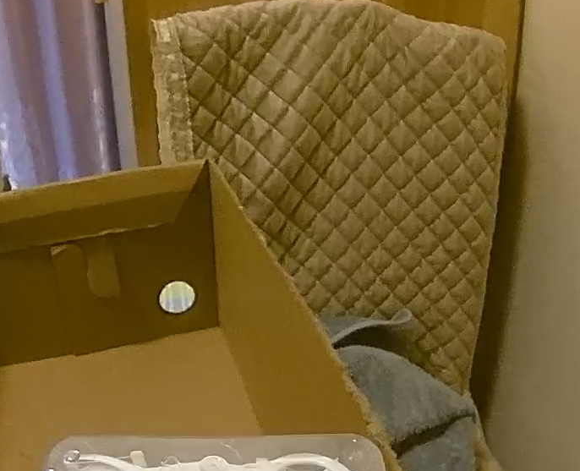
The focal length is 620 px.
closer to camera (point column 97, row 44 vs point column 18, row 302) - point column 18, row 302
the open cardboard box at pixel column 64, row 279 camera depth - 39.6 centimeters
depth to point column 121, row 448 - 13.2 centimeters
range to point column 427, row 312 - 81.6 centimeters
